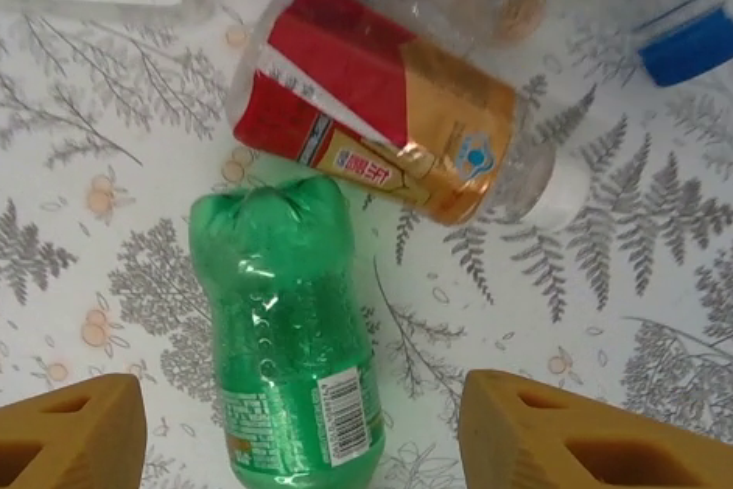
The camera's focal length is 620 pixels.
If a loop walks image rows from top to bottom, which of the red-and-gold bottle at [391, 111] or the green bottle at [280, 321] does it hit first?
the red-and-gold bottle
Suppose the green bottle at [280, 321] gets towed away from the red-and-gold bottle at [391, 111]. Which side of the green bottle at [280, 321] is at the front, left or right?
left
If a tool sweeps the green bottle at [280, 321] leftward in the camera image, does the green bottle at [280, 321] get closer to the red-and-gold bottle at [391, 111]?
no
